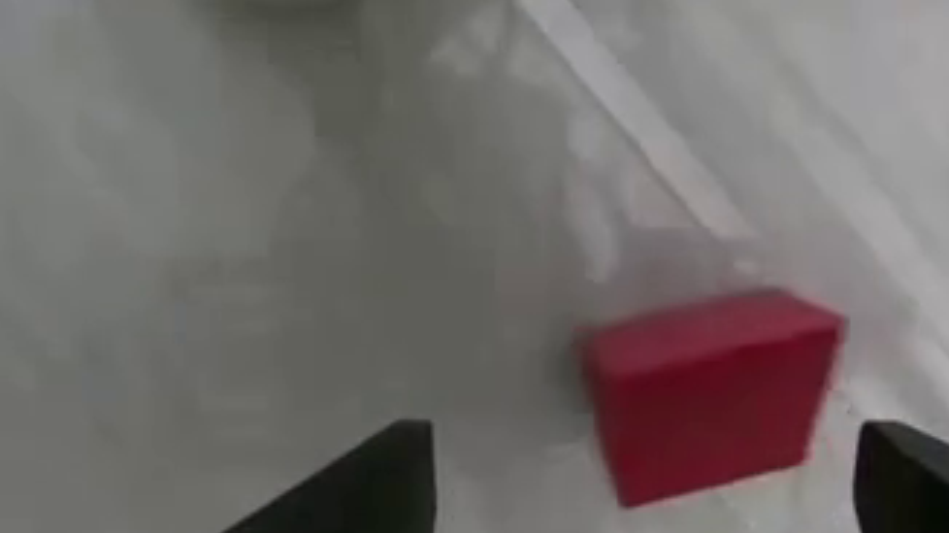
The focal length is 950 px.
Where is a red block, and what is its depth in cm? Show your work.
Position in the image: (705, 371)
Edge pixels: (599, 421), (833, 362)
Size in the image = √((833 − 599)² + (421 − 362)²) = 241 px
True size ≈ 3.4 cm
Depth = focal length × true size ÷ size in the image = 950 × 3.4 ÷ 241 = 13.4 cm
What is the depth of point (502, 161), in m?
0.144
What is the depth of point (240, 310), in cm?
14.3
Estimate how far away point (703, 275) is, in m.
0.149
